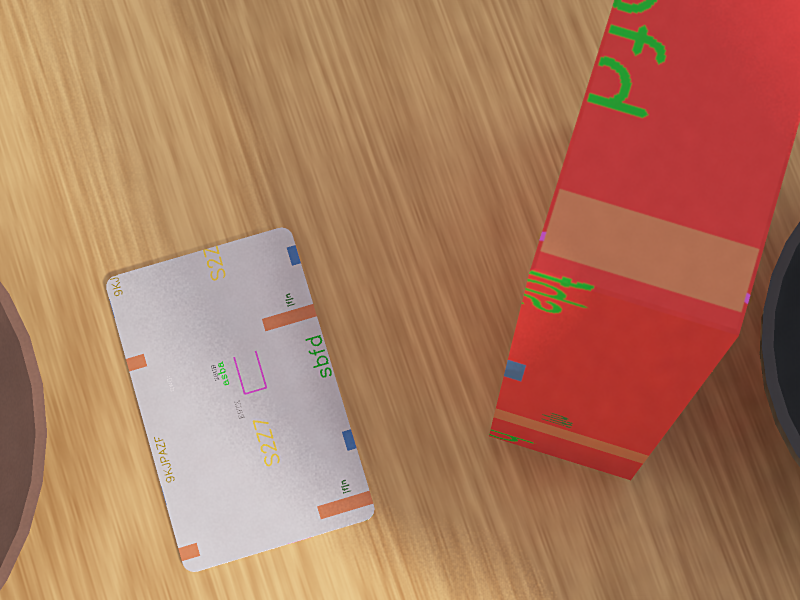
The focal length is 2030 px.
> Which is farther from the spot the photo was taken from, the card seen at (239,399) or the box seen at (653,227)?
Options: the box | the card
the card
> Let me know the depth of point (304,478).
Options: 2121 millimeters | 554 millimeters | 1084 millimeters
554 millimeters
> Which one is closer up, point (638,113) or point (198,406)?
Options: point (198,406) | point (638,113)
point (638,113)
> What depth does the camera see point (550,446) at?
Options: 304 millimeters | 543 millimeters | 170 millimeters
543 millimeters
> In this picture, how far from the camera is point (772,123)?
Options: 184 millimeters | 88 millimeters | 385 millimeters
385 millimeters
